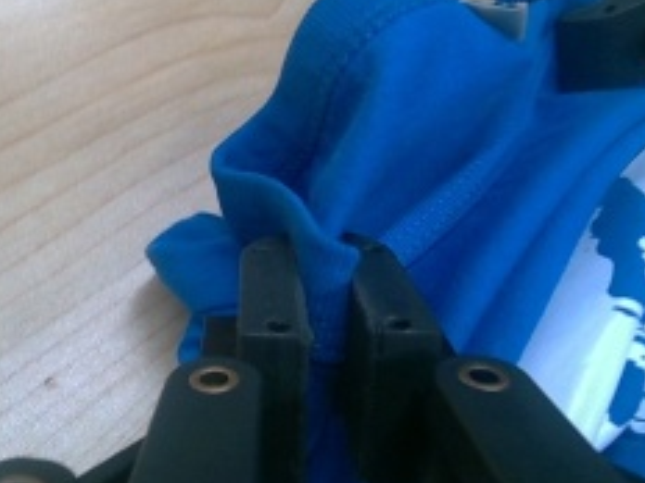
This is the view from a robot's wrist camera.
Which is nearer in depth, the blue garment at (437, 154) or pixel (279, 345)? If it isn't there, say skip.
Pixel (279, 345)
